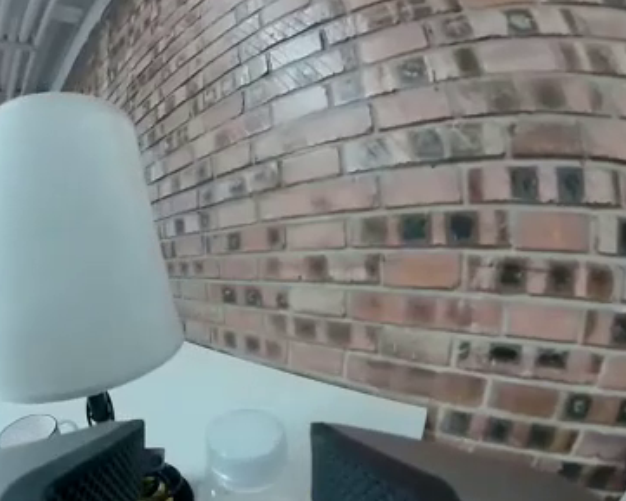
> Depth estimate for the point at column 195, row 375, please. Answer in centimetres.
49.1 cm.
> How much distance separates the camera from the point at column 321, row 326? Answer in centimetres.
49.3 cm.
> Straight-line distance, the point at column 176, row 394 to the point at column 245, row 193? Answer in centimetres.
44.9 cm.
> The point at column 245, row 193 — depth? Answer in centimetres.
55.6 cm.
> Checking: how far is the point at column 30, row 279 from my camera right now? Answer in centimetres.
7.6 cm.
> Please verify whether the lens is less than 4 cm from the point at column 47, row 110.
No.
